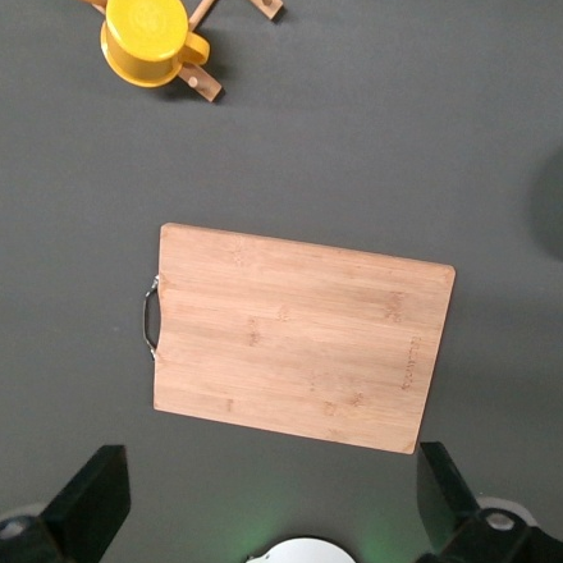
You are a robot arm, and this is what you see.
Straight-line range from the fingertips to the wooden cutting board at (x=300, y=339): 16.4in.
